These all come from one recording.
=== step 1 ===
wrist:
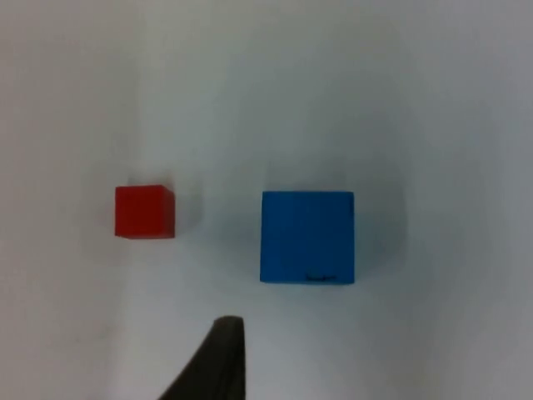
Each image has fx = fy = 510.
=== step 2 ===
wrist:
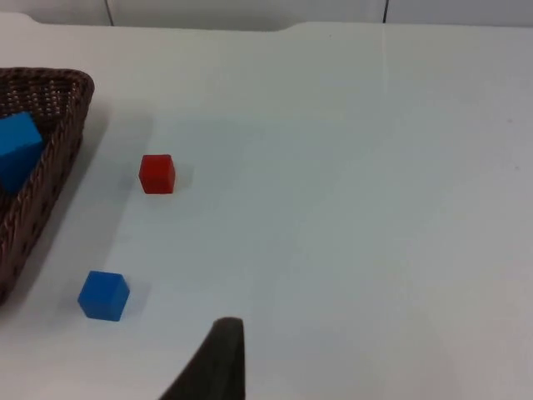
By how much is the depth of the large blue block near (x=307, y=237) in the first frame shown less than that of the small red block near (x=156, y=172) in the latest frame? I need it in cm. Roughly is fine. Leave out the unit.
24
